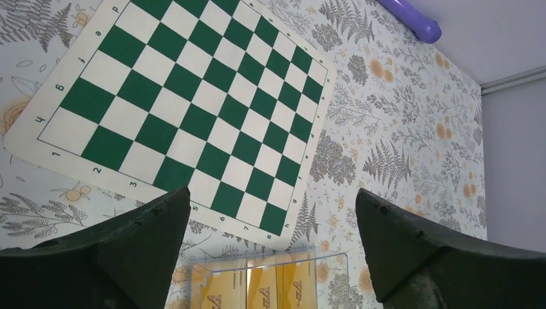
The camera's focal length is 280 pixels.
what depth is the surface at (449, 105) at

Around 73.2 cm

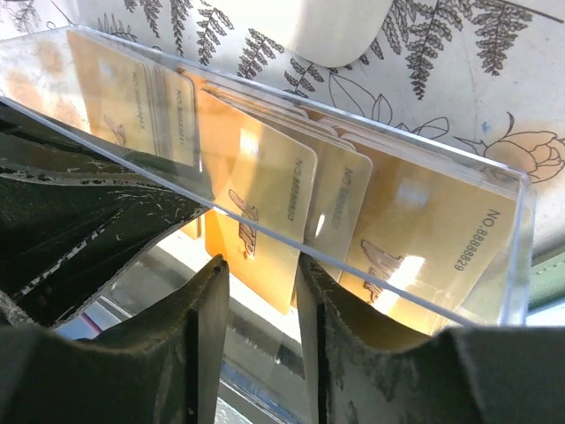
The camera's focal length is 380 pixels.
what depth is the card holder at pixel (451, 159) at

Around 11.4 cm

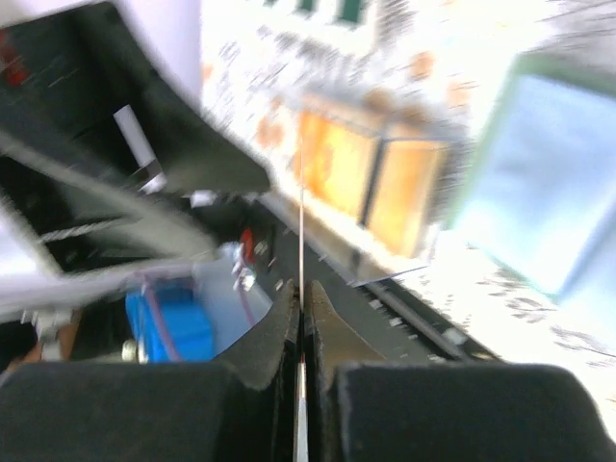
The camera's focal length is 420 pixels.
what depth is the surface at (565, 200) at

Around 19.4 cm

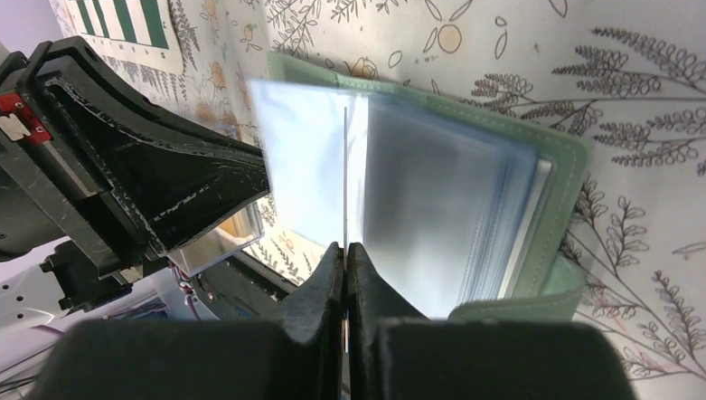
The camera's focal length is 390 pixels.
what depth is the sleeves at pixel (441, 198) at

Around 14.8 cm

